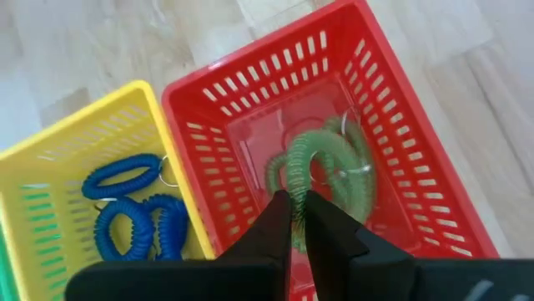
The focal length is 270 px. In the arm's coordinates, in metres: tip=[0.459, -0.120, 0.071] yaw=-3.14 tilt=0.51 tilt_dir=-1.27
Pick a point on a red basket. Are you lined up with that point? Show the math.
Red basket: pixel (319, 69)
Where the gripper would land: (302, 196)
Gap right in the image ≈ 0.013 m
Gap up in the image ≈ 0.079 m
Image right, in the arm's axes = (cos(yaw), sin(yaw)) = (cos(-3.14), sin(-3.14)) = (-1.000, -0.002)
Image up, in the arm's axes = (-sin(yaw), cos(yaw)) = (0.002, -1.000)
Move = gap right * image right + gap up * image up = 0.013 * (-1.000, -0.002) + 0.079 * (0.002, -1.000) = (-0.013, -0.079) m
Target = tip + move = (0.459, -0.120) + (-0.013, -0.079) = (0.446, -0.199) m
Length of the move = sqrt((-0.013)^2 + (-0.079)^2) = 0.080 m
Lined up (within 0.02 m)? 0.080 >= 0.02, so no
